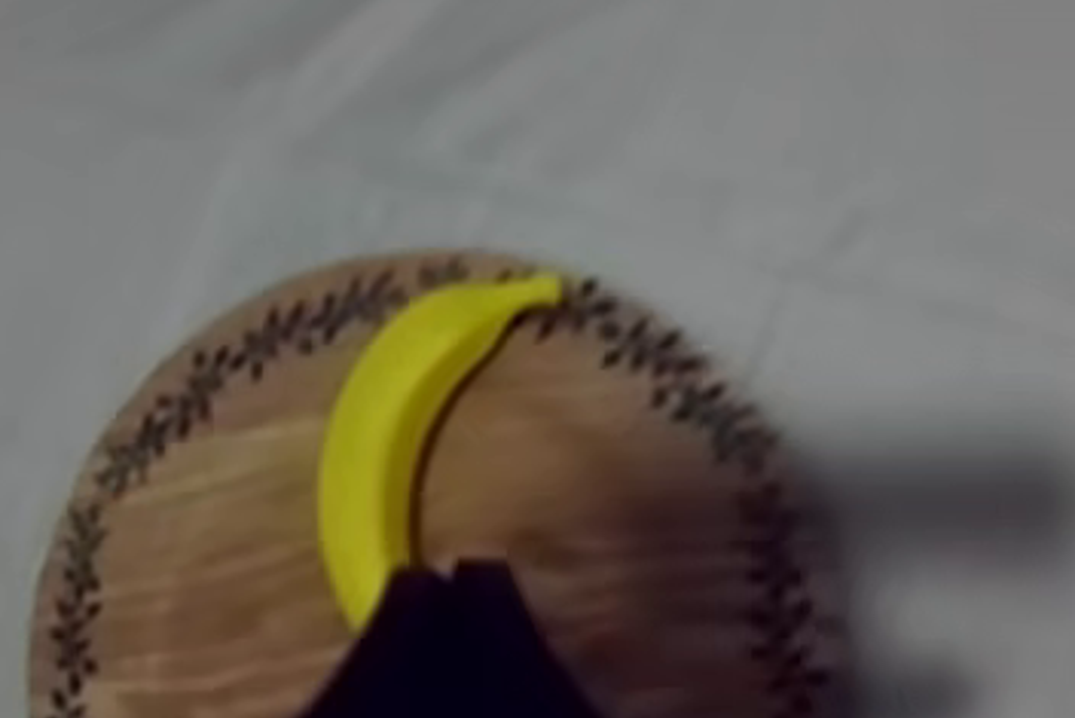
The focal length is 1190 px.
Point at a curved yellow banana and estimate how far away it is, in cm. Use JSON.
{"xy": [432, 343], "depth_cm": 40.5}
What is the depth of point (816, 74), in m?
0.44
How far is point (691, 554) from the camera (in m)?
0.38
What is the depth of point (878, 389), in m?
0.39
